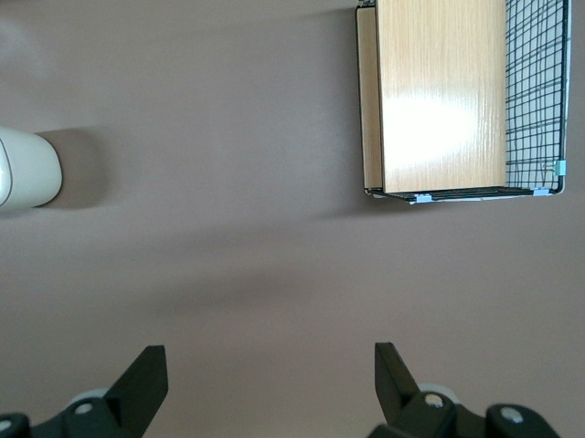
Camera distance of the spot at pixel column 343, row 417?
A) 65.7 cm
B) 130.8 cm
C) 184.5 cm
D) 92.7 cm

A)

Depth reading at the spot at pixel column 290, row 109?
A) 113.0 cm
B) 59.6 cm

B)

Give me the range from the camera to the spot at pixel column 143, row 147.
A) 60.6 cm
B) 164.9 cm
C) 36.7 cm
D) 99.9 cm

A)

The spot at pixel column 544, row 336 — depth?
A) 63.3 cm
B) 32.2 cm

A)

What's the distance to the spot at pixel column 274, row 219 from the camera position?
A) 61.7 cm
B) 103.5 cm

A)

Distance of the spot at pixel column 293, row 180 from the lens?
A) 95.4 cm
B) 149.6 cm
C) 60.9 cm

C)

